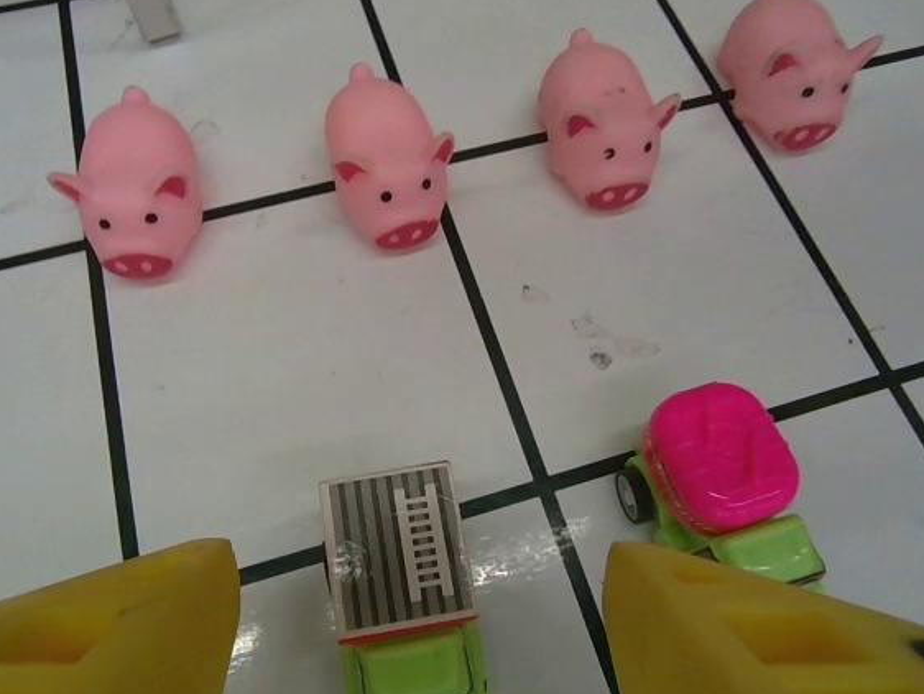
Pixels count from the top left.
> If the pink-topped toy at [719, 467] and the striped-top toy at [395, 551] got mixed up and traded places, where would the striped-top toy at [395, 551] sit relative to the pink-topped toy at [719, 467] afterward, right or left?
right
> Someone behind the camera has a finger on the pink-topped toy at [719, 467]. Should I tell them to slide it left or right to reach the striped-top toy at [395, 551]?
left
